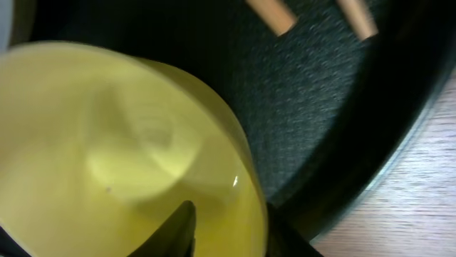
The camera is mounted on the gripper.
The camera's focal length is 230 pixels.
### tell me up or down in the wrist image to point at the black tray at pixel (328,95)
Up.

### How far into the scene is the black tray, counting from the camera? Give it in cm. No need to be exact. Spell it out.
Ten centimetres.

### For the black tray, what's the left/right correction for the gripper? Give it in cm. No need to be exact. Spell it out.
Four centimetres right.

